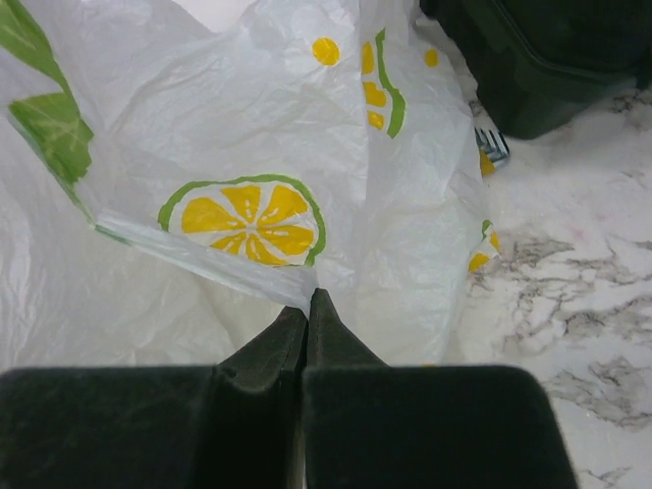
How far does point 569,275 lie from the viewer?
0.27 m

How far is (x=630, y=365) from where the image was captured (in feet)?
0.84

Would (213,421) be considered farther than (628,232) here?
No

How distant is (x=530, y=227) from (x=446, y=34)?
0.16 metres

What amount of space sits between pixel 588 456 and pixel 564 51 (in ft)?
0.79

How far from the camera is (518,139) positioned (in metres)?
0.29

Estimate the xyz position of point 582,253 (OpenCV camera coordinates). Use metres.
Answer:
(0.173, 0.004, 0.271)

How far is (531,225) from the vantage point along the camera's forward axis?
0.28m

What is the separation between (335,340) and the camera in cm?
9.3

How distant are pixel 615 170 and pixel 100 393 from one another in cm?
33.5

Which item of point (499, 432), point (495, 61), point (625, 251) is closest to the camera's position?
point (499, 432)

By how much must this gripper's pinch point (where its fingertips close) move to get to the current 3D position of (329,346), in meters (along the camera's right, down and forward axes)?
(0.006, 0.003, -0.059)

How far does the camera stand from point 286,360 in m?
0.08

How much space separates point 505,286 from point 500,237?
34 millimetres

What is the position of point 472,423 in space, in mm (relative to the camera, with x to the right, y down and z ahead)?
(11, 14, 31)

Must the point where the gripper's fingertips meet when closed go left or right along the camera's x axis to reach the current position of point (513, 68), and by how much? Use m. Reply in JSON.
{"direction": "right", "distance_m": 0.101}

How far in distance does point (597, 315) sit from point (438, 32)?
23.8 cm

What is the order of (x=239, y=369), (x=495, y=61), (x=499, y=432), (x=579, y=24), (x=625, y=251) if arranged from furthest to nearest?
1. (x=625, y=251)
2. (x=495, y=61)
3. (x=579, y=24)
4. (x=239, y=369)
5. (x=499, y=432)

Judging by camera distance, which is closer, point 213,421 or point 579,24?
point 213,421

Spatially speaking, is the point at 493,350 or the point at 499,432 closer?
the point at 499,432

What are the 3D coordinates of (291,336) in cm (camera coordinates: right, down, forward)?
(-0.9, 2.2, 9.7)

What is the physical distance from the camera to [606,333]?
260 millimetres

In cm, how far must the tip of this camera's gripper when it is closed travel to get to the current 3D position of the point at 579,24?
16.3

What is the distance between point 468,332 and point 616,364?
95mm

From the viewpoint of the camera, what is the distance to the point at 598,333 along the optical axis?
0.26 meters

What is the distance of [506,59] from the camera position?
206 mm

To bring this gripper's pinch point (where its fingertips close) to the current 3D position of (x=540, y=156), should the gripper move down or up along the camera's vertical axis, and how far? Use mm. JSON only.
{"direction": "up", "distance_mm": 85}
